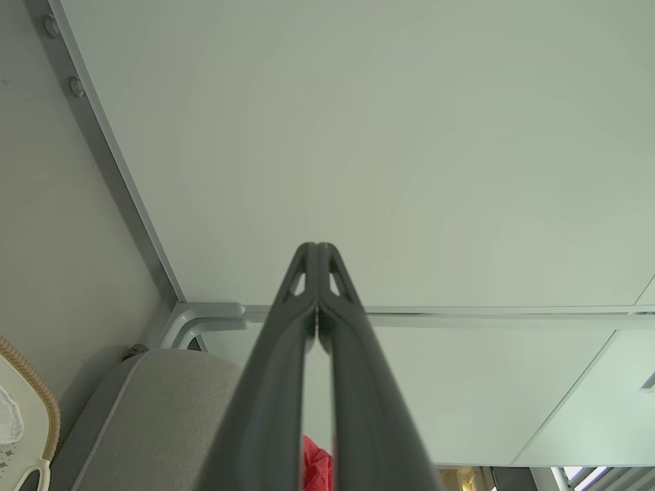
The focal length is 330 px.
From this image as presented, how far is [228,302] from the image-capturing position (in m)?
0.882

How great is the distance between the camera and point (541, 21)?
1.609ft

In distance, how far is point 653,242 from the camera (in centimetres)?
71.0

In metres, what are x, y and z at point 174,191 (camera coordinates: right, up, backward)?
(-0.321, 0.114, -0.689)

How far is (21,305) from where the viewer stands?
0.444m

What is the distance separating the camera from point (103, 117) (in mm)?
602

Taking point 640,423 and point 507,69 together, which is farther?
point 640,423

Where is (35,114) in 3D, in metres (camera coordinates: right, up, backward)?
(-0.451, 0.204, -0.483)

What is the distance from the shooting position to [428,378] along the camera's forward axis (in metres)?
1.038

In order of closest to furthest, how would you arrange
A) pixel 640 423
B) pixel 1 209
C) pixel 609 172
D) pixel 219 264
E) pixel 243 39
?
pixel 1 209 → pixel 243 39 → pixel 609 172 → pixel 219 264 → pixel 640 423

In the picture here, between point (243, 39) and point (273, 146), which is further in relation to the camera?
point (273, 146)

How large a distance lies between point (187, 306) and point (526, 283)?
2.779 ft

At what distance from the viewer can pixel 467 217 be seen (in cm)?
69.8

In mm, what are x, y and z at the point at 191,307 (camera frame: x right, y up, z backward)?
(-366, -168, -874)

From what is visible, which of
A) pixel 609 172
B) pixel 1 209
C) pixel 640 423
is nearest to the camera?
pixel 1 209

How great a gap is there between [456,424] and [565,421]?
0.366 metres

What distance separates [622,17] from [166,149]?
758mm

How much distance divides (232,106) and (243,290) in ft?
1.483

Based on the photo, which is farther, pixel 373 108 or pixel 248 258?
pixel 248 258

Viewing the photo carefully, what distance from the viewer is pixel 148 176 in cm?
67.1

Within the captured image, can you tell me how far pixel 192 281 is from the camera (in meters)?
0.844

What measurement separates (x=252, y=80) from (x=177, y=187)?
0.273 metres

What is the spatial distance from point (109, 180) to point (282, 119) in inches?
14.69
